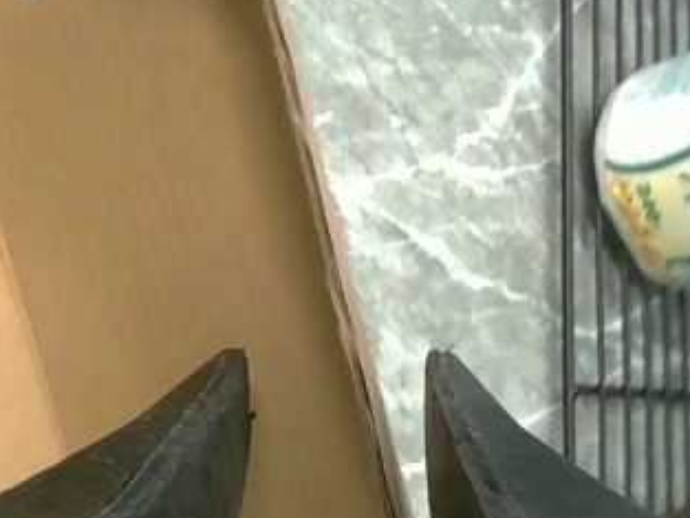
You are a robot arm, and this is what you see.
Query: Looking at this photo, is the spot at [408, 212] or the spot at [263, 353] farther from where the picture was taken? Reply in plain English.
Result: Comparing how far the spot at [408, 212] and the spot at [263, 353] are from the camera, the farther is the spot at [408, 212].
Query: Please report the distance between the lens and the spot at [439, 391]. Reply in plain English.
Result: In camera coordinates, the spot at [439, 391] has a depth of 124 mm.
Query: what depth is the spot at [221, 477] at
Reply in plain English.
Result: Looking through the camera, the spot at [221, 477] is about 121 mm away.
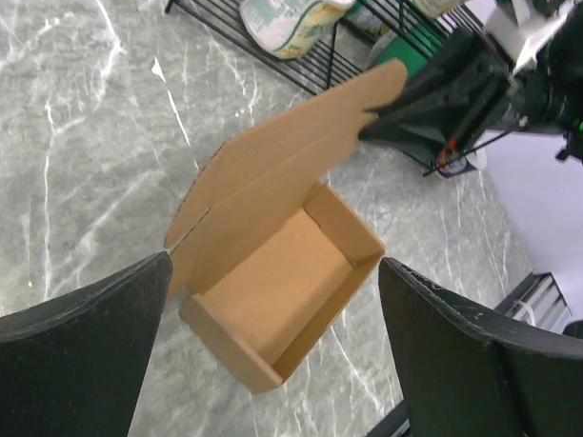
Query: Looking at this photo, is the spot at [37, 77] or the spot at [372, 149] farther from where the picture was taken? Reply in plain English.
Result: Comparing how far the spot at [37, 77] and the spot at [372, 149] are from the camera, the farther is the spot at [372, 149].
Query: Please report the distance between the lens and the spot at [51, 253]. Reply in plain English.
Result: In camera coordinates, the spot at [51, 253] has a depth of 266 mm.
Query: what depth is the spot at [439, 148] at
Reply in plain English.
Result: Looking through the camera, the spot at [439, 148] is about 346 mm away.
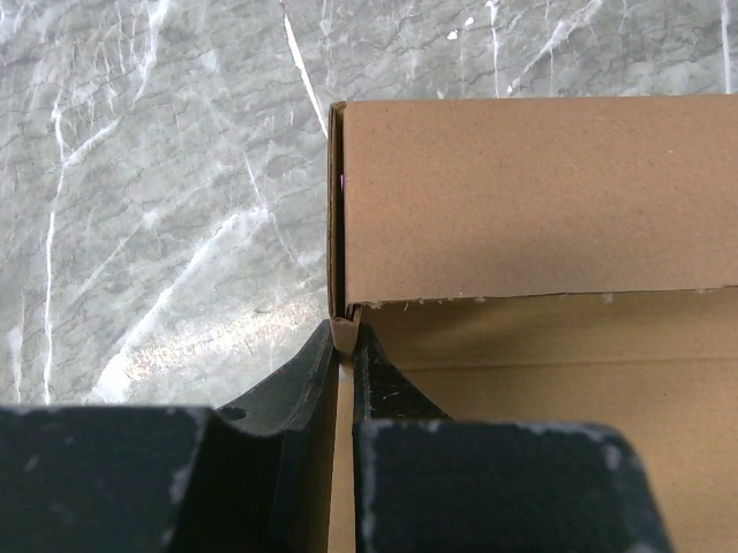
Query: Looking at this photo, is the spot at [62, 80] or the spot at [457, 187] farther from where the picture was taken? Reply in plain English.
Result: Comparing how far the spot at [62, 80] and the spot at [457, 187] are from the camera, the farther is the spot at [62, 80].
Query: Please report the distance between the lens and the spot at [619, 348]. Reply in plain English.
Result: In camera coordinates, the spot at [619, 348] has a depth of 187 mm.
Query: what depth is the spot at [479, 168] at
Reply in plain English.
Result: Looking through the camera, the spot at [479, 168] is about 99 mm away.
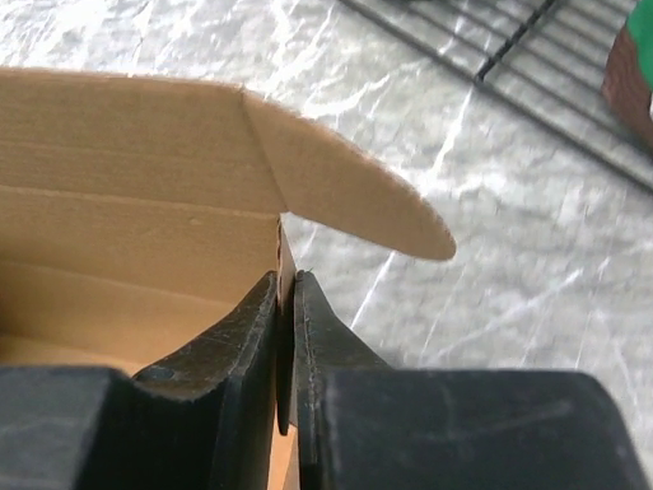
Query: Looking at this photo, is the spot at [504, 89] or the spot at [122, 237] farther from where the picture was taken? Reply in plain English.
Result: Comparing how far the spot at [504, 89] and the spot at [122, 237] are from the camera, the farther is the spot at [504, 89].
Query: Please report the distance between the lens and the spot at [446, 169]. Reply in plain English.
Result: In camera coordinates, the spot at [446, 169] has a depth of 266 mm.
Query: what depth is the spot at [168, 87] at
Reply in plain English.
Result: Looking through the camera, the spot at [168, 87] is about 110 mm away.
